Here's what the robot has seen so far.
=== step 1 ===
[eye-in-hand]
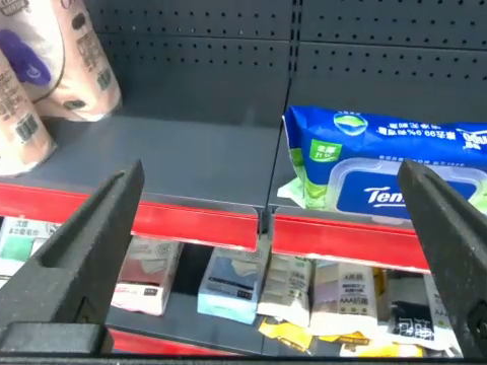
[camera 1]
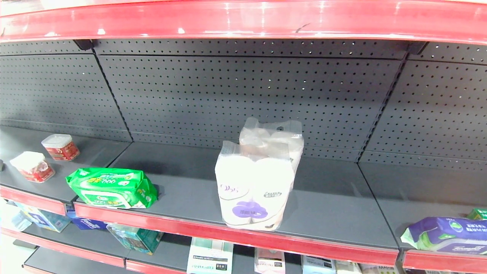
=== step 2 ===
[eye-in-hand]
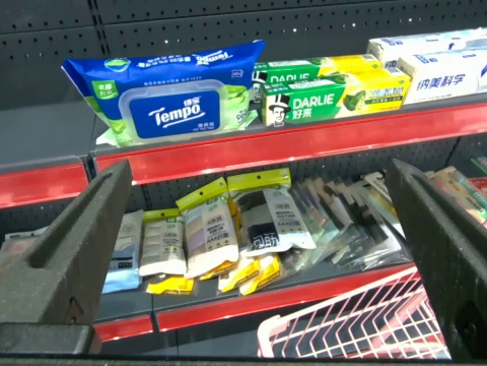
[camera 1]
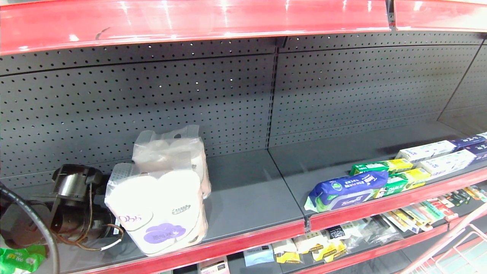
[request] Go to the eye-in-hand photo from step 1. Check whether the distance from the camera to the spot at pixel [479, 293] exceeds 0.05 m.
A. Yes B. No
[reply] A. Yes
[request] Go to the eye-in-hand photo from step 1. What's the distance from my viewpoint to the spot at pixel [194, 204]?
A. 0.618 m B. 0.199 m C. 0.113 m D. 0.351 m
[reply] D. 0.351 m
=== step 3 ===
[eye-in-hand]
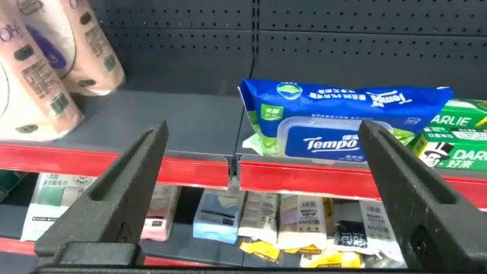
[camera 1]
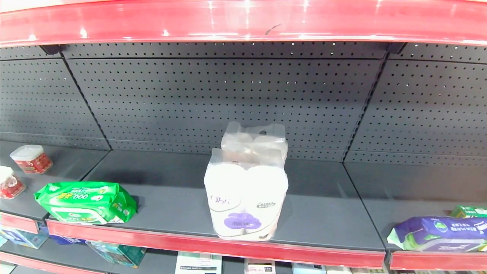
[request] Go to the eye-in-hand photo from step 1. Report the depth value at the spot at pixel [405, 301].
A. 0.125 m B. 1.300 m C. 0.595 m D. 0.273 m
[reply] C. 0.595 m
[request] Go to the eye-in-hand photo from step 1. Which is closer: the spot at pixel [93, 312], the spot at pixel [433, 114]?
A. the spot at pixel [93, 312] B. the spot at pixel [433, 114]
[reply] A. the spot at pixel [93, 312]
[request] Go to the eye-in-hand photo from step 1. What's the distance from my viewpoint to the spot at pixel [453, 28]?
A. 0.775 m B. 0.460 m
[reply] B. 0.460 m
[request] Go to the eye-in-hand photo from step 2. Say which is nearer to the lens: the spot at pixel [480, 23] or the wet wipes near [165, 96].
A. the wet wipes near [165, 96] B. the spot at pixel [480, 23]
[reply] A. the wet wipes near [165, 96]
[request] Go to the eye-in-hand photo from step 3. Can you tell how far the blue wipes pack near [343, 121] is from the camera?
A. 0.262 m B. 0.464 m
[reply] A. 0.262 m
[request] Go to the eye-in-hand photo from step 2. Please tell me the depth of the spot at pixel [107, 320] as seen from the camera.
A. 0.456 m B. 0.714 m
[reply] B. 0.714 m
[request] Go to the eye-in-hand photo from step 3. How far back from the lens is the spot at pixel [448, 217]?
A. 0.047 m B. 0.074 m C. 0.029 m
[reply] B. 0.074 m
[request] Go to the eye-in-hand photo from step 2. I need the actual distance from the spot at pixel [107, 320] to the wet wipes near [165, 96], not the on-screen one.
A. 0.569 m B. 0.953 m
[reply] A. 0.569 m
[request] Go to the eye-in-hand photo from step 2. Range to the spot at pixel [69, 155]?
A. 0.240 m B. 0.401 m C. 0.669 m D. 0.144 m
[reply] B. 0.401 m
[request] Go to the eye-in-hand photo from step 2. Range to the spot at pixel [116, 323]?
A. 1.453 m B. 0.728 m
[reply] B. 0.728 m
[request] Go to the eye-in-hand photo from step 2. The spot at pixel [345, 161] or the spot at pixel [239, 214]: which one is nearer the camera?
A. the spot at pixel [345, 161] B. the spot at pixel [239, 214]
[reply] B. the spot at pixel [239, 214]
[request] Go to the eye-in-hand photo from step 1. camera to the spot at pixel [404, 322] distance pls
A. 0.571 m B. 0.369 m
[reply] A. 0.571 m
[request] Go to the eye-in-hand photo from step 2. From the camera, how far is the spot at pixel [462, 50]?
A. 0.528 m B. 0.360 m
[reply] A. 0.528 m
